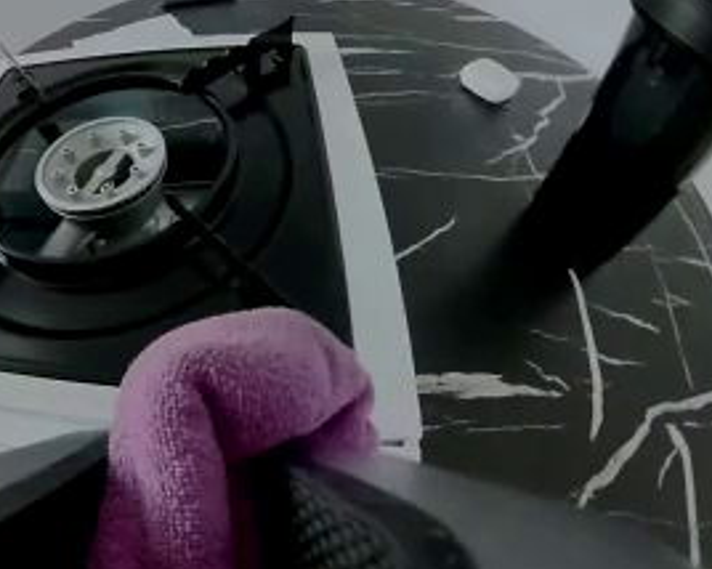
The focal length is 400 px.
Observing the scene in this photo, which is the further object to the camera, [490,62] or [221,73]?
[490,62]

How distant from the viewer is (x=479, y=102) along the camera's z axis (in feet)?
1.259

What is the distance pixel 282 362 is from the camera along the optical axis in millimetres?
93

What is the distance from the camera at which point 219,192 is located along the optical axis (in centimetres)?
15.2

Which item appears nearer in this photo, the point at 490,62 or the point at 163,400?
the point at 163,400

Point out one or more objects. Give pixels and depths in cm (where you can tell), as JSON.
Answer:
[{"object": "tall black flask", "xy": [654, 136]}, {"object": "bunched purple cloth", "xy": [208, 498], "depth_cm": 7.8}]

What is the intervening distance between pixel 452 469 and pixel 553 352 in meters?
0.099

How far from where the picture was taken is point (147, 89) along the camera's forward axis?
18.4 cm

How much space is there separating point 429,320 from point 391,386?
0.120 m

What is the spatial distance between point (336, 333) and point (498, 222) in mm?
206

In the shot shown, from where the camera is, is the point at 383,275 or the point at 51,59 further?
the point at 51,59

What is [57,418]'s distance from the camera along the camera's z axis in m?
0.100

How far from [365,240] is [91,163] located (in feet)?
0.452

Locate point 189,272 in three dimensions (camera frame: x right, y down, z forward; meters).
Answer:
(-0.060, -0.004, 0.140)

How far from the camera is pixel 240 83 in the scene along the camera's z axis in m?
0.198

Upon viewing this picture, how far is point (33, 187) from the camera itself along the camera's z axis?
0.463ft

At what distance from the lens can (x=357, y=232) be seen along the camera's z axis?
16.4cm

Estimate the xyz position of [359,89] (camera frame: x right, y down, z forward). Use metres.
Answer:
(0.012, -0.178, 0.360)
